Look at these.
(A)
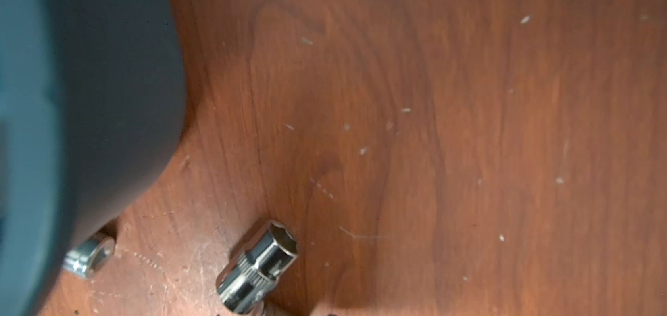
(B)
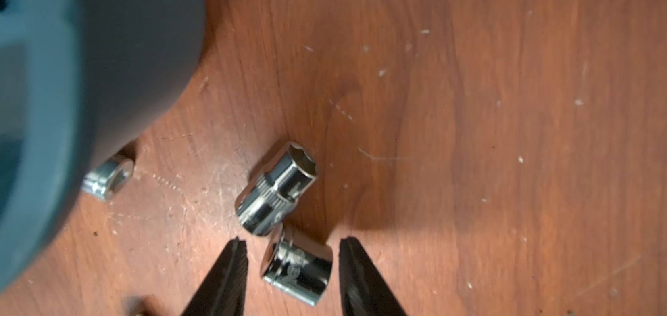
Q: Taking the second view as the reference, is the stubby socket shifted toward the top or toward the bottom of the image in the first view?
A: Toward the bottom.
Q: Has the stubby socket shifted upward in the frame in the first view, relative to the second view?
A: No.
